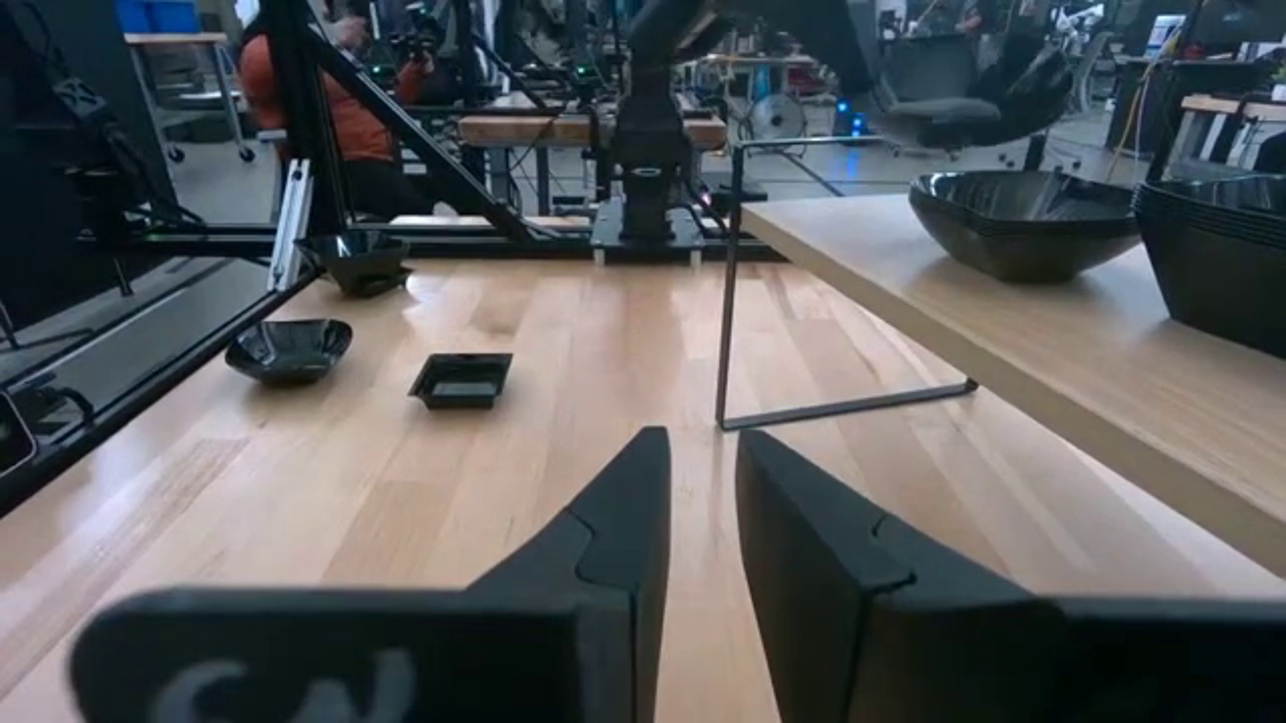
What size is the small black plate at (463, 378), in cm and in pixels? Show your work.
Real size ~ 6.6 cm
Edge pixels: (414, 381), (503, 381)
Size in pixels = 503 - 414 = 89 px
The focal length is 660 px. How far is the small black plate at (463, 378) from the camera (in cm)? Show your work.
Depth = focal length * real size / size in pixels = 660 * 6.6 / 89 = 48.9 cm
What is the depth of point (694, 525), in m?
0.377
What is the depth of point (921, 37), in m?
0.301
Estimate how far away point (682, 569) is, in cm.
34.6
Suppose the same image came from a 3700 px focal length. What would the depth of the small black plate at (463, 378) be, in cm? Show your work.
Depth = focal length * real size / size in pixels = 3700 * 6.6 / 89 = 274.4 cm
